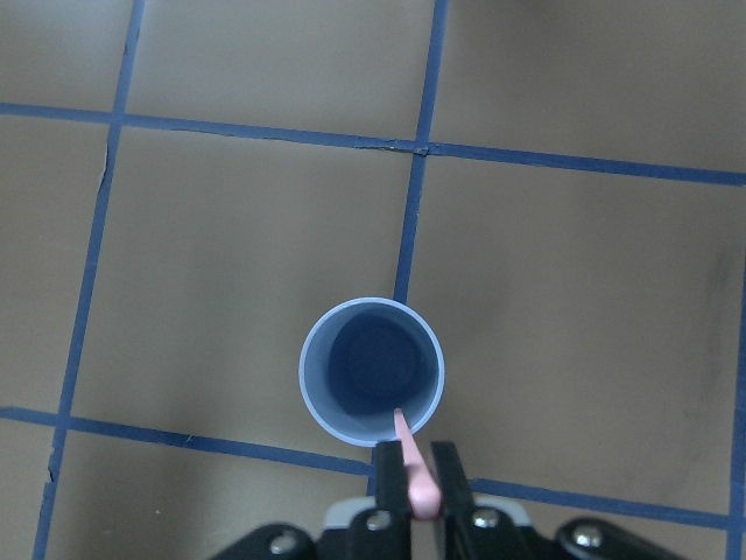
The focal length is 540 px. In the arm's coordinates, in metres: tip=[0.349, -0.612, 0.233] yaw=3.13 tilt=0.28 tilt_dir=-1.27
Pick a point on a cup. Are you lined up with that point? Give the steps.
Cup: pixel (371, 355)
Spot straight below the gripper: (421, 431)
Offset right in the picture ≈ -0.037 m
Offset up in the picture ≈ 0.044 m
Picture right, in the arm's axes = (cos(yaw), sin(yaw)) = (cos(3.13), sin(3.13)) = (-1.000, 0.012)
Picture up, in the arm's axes = (-sin(yaw), cos(yaw)) = (-0.012, -1.000)
Move = offset right × picture right + offset up × picture up = -0.037 × (-1.000, 0.012) + 0.044 × (-0.012, -1.000) = (0.036, -0.044) m
Goal = tip + move = (0.349, -0.612) + (0.036, -0.044) = (0.385, -0.656) m
Distance to move = √(0.036² + (-0.044)²) = 0.057 m
Lined up (within 0.02 m)? 0.057 ≥ 0.02, so no
